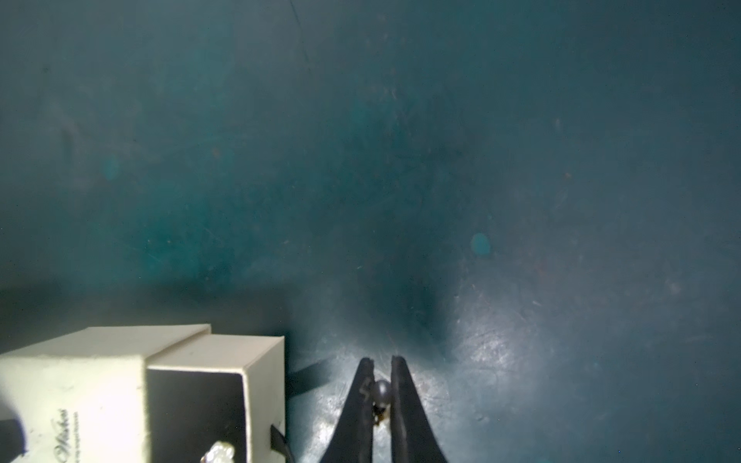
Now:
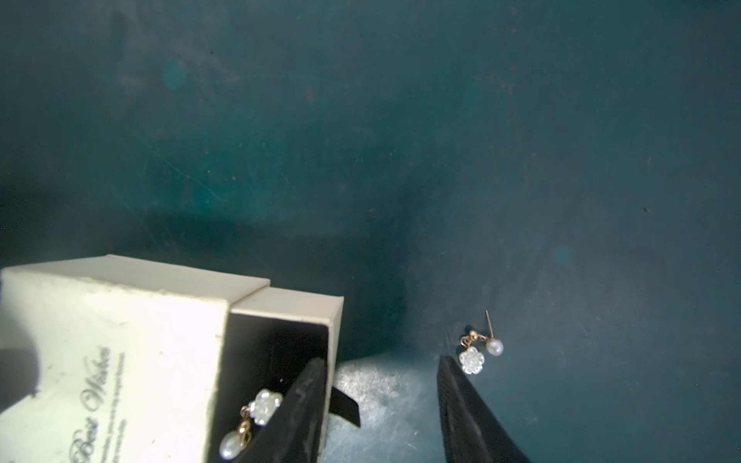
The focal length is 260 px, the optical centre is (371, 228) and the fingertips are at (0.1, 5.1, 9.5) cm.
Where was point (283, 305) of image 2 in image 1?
[212, 355]
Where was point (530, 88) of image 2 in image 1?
[413, 87]
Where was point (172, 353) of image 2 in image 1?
[109, 407]
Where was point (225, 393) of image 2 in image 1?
[164, 436]
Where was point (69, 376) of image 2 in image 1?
[44, 436]
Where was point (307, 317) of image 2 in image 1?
[223, 368]
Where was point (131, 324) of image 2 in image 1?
[77, 387]
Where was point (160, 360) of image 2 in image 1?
[102, 414]
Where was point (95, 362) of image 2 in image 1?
[59, 423]
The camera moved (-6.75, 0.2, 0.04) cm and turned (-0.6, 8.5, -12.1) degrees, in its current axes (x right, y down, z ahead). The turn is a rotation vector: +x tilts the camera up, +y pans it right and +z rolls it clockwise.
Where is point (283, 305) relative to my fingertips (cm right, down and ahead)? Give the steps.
In image 1: (212, 355)
Lens distortion: small
Corrected for the turn = (212, 355) rotated by (0.6, -8.5, 12.1) degrees = (127, 322)
Disparity in x = 127 − 283 = -156 px
Pixels from centre = 127 − 371 = -244 px
Depth = (focal length × move right − pixels from centre × move ahead) / disparity = (260 × (-6.75) − (-244) × 0.04) / (-156) = (-1755 − (-9.76)) / (-156) = -1745.24 / (-156) = 11.2 cm
Right of the camera ≈ -3.8 cm
Down from the camera ≈ 3.1 cm
From the fingertips = (right, down, depth) − fingertips = (-3.8, 3.1, 11.2) − (0.1, 5.1, 9.5) = (-3.9, -2.0, 1.7) cm
Between the fingers? no
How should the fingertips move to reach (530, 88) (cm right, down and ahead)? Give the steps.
In image 1: (413, 87)
Lens distortion: small
Corrected for the turn = (413, 87) rotated by (0.6, -8.5, 12.1) degrees = (403, 94)
Disparity in x = 403 − 530 = -127 px
Pixels from centre = 403 − 371 = 32 px
Depth = (focal length × move right − pixels from centre × move ahead) / disparity = (260 × (-6.75) − 32 × 0.04) / (-127) = (-1755 − 1.28) / (-127) = -1756.28 / (-127) = 13.8 cm
Right of the camera ≈ 8.4 cm
Down from the camera ≈ -6.9 cm
From the fingertips = (right, down, depth) − fingertips = (8.4, -6.9, 13.8) − (0.1, 5.1, 9.5) = (8.3, -12.0, 4.3) cm
Between the fingers? no
